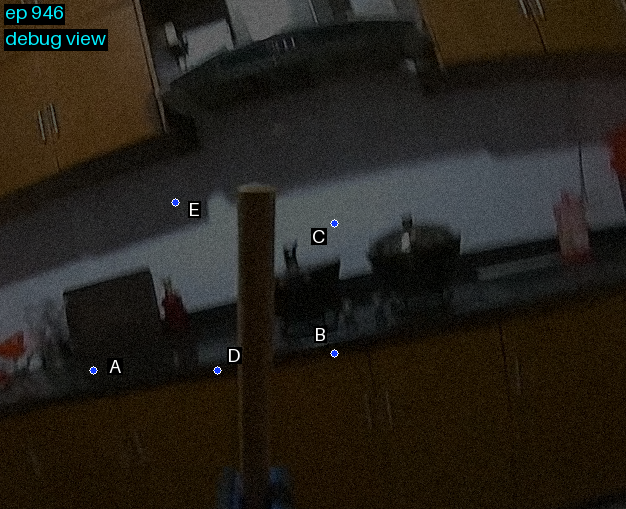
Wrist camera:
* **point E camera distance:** 1.96 m.
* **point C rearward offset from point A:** 0.26 m.
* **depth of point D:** 1.38 m.
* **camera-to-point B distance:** 1.35 m.
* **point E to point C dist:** 0.62 m.
